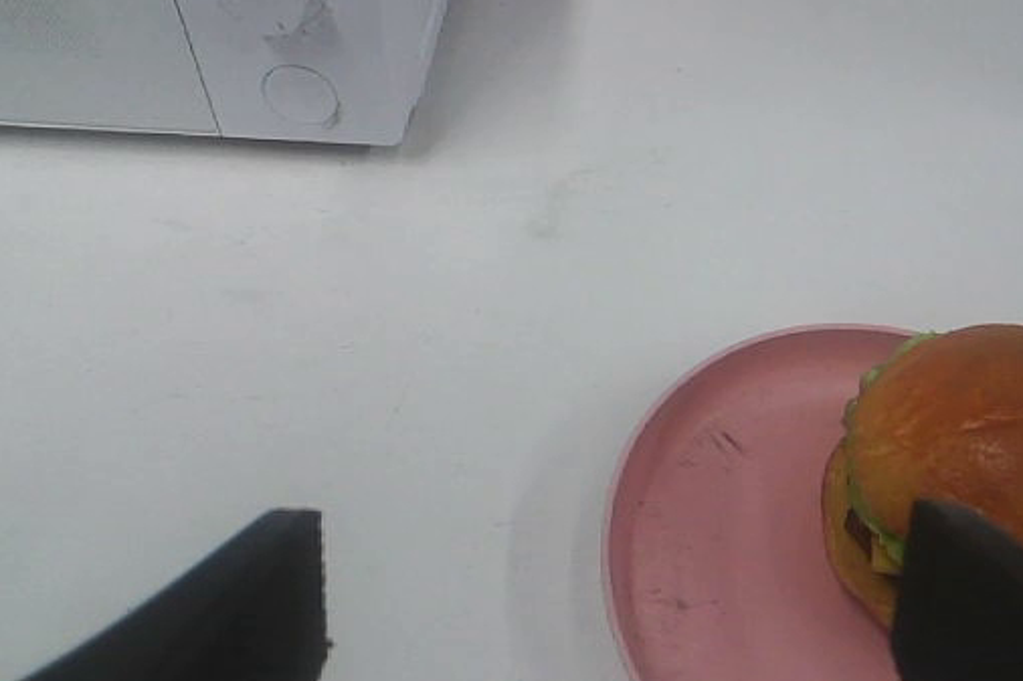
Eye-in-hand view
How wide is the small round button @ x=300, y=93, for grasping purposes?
0.036 meters
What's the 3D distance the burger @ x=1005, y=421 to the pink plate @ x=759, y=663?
0.124 meters
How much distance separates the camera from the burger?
0.289 meters
